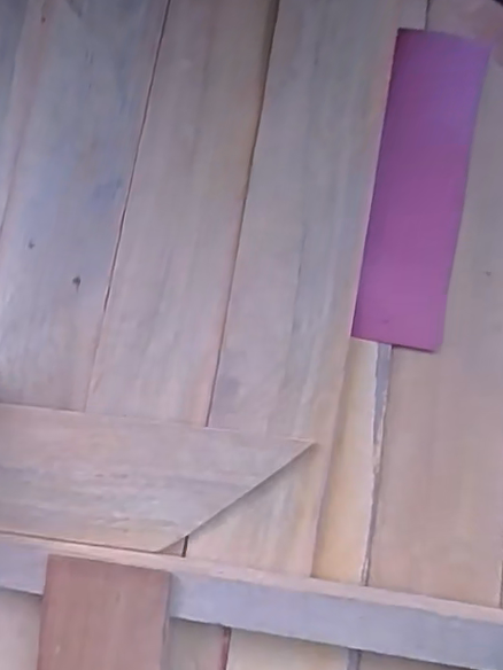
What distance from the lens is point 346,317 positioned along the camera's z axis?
422 mm

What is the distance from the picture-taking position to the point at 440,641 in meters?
0.38

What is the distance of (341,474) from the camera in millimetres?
421

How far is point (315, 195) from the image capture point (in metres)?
0.43

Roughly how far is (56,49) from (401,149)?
0.24m

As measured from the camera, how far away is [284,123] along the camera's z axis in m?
0.43

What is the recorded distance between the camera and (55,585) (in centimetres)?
40.9

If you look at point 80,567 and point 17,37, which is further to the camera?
point 17,37

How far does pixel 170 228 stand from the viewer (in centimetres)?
43.9

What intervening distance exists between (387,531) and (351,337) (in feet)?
0.40

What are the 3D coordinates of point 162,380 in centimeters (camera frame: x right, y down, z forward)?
(-5.8, 2.9, 43.3)

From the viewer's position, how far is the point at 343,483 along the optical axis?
422 mm

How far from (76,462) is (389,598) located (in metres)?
0.21

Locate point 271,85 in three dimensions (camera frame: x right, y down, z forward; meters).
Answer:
(0.013, -0.163, 0.431)

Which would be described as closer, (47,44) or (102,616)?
(102,616)

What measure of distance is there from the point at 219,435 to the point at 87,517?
100 mm

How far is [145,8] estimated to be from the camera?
44.1 centimetres

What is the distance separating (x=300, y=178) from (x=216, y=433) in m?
0.17

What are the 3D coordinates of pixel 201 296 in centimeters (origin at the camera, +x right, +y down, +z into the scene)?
(-3.2, -2.5, 43.2)

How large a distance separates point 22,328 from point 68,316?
0.104ft

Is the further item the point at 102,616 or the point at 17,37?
the point at 17,37
